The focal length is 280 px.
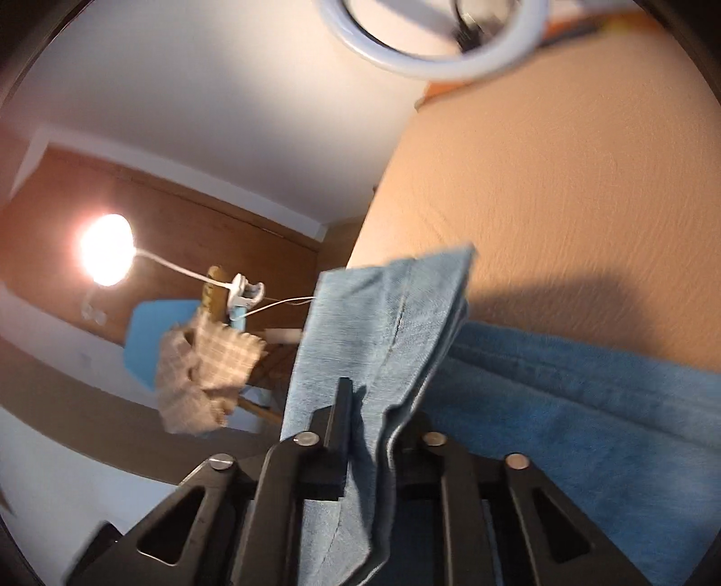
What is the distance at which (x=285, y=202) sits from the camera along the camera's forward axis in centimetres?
123.5

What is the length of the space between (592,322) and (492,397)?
5.3 cm

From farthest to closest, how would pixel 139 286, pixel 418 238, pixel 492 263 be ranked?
pixel 139 286
pixel 418 238
pixel 492 263

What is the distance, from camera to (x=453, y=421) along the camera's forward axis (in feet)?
0.372

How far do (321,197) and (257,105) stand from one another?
0.539m

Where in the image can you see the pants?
[392, 316]

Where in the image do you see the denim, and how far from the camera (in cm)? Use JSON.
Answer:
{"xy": [586, 406], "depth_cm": 6.9}

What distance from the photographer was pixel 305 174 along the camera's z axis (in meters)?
0.883

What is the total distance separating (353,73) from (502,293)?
1.642 ft

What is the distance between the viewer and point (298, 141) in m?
0.669

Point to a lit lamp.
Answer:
(106, 248)

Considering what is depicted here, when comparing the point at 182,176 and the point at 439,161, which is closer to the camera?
the point at 439,161

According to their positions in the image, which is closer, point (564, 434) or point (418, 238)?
point (564, 434)

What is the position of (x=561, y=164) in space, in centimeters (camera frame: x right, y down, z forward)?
(10.8, -8.0, 10.7)

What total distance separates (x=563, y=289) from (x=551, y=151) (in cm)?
8.7

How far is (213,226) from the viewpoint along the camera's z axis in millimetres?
1125

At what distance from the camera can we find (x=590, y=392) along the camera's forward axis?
0.069m

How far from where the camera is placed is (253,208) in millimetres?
1227

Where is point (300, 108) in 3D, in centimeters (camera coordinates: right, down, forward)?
(-14.6, -47.7, 51.3)

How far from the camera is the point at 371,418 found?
3.52 inches
